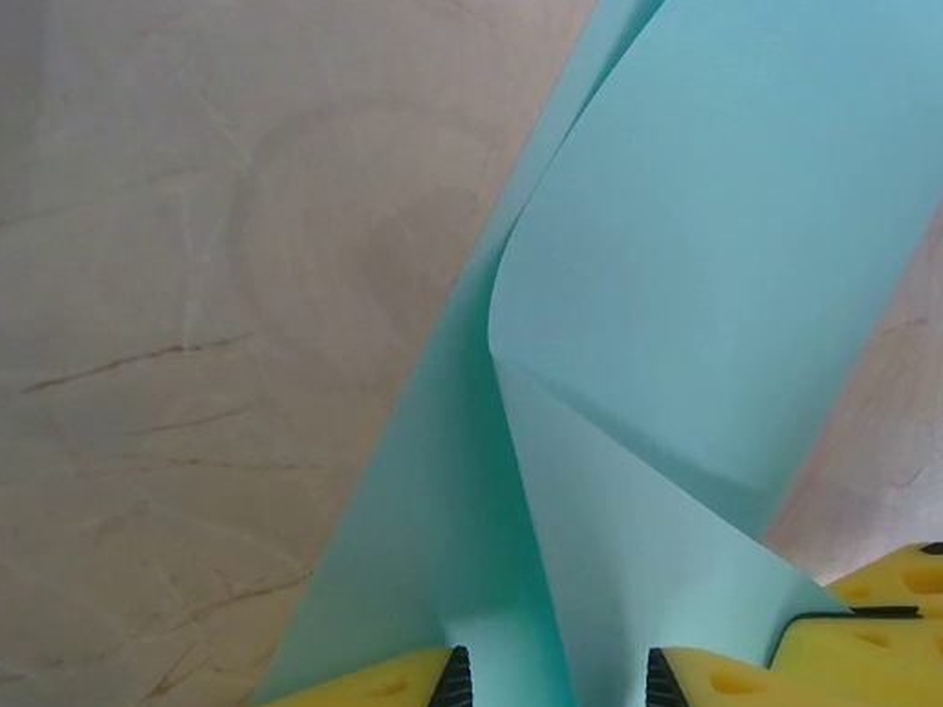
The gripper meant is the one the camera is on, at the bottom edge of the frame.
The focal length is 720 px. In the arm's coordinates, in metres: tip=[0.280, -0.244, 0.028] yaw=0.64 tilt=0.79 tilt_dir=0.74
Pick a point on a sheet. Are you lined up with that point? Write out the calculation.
Sheet: pixel (764, 244)
Where the gripper would land, going straight down: (503, 644)
Gap right in the picture: about 0.055 m
Gap up in the picture: about 0.049 m
Picture right, in the arm's axes = (cos(yaw), sin(yaw)) = (cos(0.64), sin(0.64)) = (0.802, 0.597)
Picture up, in the arm's axes = (-sin(yaw), cos(yaw)) = (-0.597, 0.802)
Move = gap right * picture right + gap up * picture up = 0.055 * (0.802, 0.597) + 0.049 * (-0.597, 0.802) = (0.015, 0.072) m
Goal = tip + move = (0.280, -0.244) + (0.015, 0.072) = (0.295, -0.172) m
Distance to move = sqrt(0.015^2 + 0.072^2) = 0.074 m
Lined up (within 0.02 m)? 0.074 >= 0.02, so no
